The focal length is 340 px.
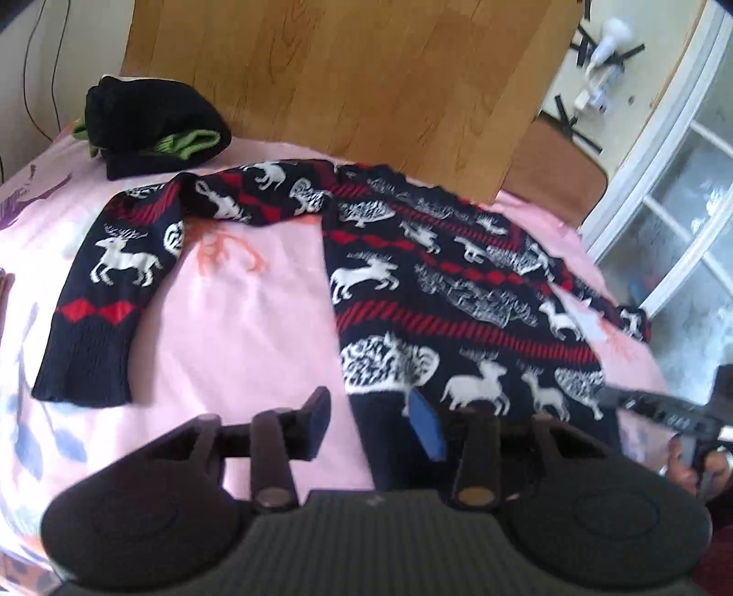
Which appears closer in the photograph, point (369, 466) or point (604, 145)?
point (369, 466)

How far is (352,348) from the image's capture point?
242 millimetres

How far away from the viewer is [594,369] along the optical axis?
0.339 m

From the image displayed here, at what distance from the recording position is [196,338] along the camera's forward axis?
20.6 cm

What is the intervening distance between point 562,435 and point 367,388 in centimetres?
15.4

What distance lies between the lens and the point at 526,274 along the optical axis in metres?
0.446

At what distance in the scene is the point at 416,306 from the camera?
0.293 meters

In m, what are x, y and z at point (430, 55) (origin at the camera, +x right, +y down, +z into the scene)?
(0.095, -0.418, 0.436)

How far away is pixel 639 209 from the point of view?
2.230 ft

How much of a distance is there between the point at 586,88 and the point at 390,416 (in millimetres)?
733

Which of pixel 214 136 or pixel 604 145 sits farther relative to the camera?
pixel 604 145

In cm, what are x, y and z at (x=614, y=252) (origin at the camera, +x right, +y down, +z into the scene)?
(67.4, -15.6, 75.7)

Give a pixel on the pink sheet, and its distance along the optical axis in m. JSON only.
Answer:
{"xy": [238, 321], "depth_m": 0.229}

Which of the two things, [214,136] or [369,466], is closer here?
[369,466]

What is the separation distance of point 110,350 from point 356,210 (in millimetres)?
292

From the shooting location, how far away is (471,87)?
487 mm

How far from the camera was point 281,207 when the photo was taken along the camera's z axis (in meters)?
0.330

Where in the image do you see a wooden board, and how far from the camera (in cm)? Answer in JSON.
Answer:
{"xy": [343, 82], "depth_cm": 44.5}

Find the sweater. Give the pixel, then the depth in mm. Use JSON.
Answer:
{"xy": [458, 293], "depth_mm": 340}

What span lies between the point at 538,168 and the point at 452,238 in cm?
39.3
